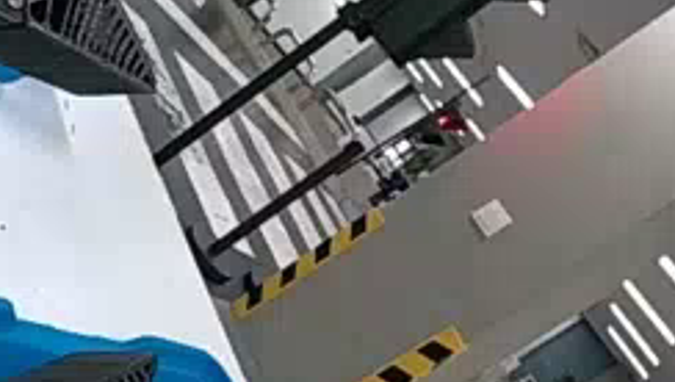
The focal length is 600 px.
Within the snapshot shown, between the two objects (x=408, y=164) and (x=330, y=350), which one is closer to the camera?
(x=330, y=350)

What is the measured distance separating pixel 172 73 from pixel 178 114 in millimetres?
652

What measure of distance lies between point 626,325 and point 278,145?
17.889ft

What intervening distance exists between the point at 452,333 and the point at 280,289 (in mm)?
803

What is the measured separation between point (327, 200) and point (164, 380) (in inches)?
240.97

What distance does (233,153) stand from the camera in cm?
448.7

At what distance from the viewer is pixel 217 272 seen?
2765mm

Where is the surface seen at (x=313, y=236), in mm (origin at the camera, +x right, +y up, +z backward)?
(-193, -382, -4986)

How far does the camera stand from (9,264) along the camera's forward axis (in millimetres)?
394

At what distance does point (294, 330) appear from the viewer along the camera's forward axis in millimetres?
2561

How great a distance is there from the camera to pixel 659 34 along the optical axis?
241.9 centimetres

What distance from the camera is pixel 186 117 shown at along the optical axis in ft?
13.342

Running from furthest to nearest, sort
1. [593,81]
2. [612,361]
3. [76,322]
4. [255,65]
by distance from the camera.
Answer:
[612,361], [255,65], [593,81], [76,322]

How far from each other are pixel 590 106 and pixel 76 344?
96.76 inches

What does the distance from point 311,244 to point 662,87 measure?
2.922m

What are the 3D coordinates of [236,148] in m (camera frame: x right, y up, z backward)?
(-0.771, 0.324, -4.665)

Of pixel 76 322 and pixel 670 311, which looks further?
pixel 670 311

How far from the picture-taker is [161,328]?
0.506 metres

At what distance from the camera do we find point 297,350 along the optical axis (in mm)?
2521

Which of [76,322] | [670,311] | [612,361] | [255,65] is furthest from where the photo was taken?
[612,361]

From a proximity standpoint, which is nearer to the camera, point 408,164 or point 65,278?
point 65,278

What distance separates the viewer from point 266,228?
3.978 m

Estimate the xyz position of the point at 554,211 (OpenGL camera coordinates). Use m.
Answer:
(0.848, -0.082, -2.314)
